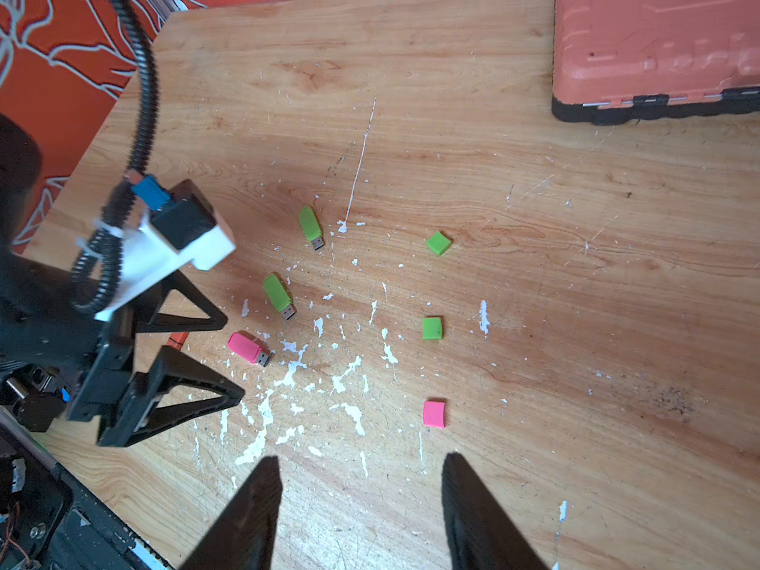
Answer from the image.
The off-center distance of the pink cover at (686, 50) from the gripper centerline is 25.0 cm to the right.
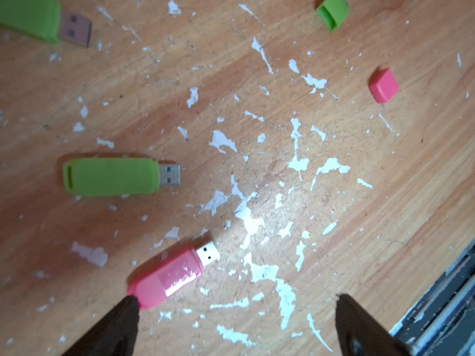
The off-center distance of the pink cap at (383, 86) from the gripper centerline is 11.1 cm to the right.
